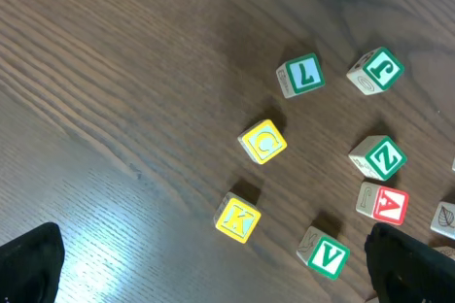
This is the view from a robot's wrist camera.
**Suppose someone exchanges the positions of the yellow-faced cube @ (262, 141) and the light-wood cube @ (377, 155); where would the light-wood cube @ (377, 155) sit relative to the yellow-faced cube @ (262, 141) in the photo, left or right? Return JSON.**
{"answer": "left"}

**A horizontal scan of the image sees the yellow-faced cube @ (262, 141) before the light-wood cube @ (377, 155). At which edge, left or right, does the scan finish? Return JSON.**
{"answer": "right"}

